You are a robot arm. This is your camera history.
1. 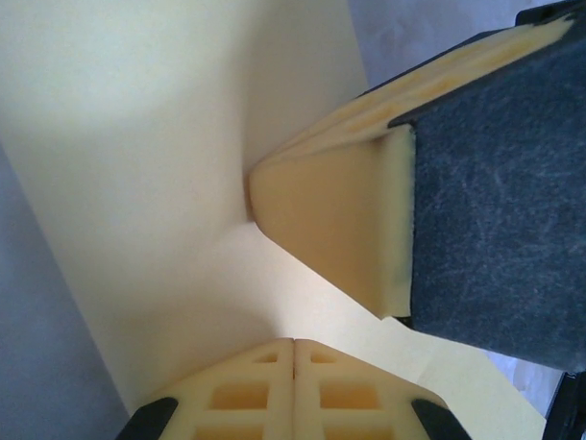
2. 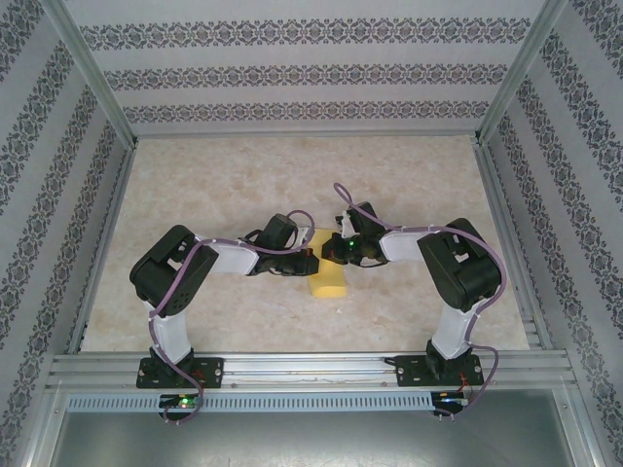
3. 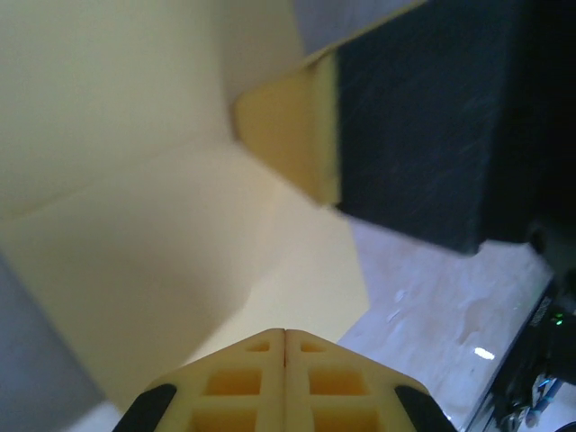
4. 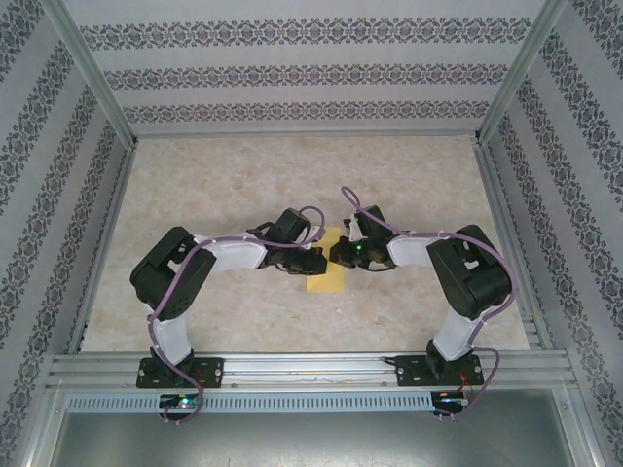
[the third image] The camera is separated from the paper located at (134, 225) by 9 cm.
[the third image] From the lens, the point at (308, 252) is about 13 cm away.
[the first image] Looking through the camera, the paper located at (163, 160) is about 7 cm away.
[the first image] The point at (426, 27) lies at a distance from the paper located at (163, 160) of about 11 cm.
